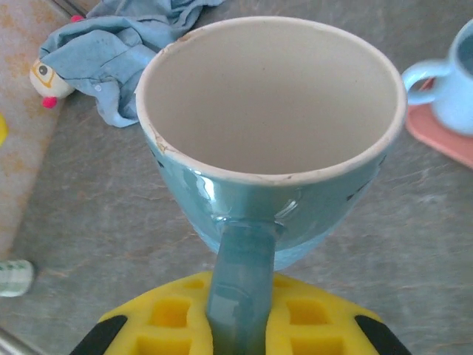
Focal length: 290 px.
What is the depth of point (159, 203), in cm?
47.4
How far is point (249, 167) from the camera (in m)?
0.14
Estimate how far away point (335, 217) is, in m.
0.09
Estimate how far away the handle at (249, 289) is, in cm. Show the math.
True size ≈ 1.4 cm
Endpoints: (210, 287), (271, 291)
Size in pixels = √((271 - 210)² + (291 - 287)²) = 61 px
Depth = focal length × true size / size in pixels = 290 × 1.4 / 61 = 6.7 cm
